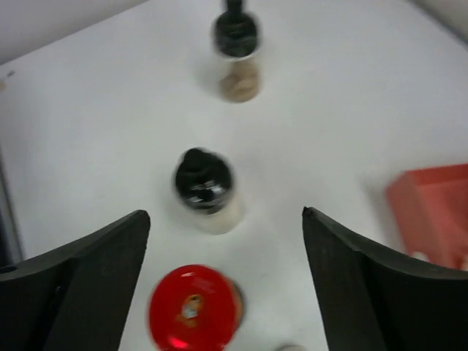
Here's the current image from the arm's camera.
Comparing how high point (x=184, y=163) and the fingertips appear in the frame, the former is higher.
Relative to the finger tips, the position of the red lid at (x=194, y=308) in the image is lower.
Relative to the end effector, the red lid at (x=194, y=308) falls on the left.
